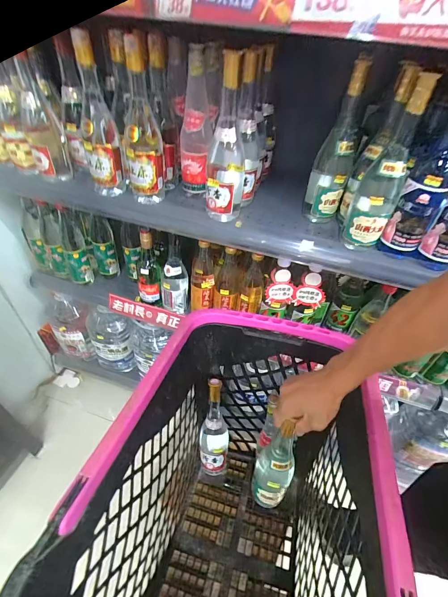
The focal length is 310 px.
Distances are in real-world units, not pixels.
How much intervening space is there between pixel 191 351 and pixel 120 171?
1.407 ft

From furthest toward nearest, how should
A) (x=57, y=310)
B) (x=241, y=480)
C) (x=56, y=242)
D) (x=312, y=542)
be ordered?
(x=57, y=310)
(x=56, y=242)
(x=241, y=480)
(x=312, y=542)

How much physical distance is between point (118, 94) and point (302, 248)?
49.0cm

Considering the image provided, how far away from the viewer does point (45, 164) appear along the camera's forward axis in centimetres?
66.3

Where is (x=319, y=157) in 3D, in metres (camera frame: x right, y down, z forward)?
(0.190, -0.280, 0.611)

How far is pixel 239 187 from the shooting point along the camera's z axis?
0.632 m

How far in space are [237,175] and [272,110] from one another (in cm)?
17.8

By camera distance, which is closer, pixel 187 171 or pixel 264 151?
pixel 187 171

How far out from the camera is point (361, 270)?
57.8 centimetres

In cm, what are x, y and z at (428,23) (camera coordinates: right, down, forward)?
(22.6, -30.5, 34.0)

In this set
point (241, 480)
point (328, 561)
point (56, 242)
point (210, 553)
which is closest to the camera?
point (328, 561)

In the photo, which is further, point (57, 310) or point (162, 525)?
point (57, 310)

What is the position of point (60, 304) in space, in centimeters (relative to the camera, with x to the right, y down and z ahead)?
(-53.3, 2.0, 99.9)

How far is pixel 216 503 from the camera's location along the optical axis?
2.430 feet

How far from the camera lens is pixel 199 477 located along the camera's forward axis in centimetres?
76.5

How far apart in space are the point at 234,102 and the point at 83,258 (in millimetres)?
589

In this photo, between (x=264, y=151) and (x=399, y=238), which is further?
(x=264, y=151)

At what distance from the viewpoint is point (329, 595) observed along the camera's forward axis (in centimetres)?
43.6

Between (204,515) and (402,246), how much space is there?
0.728m

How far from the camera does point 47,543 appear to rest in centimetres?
31.5

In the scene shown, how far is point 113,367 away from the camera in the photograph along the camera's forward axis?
1.116 meters

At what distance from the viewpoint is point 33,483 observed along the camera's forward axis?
1052 mm

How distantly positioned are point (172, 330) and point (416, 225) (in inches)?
25.25
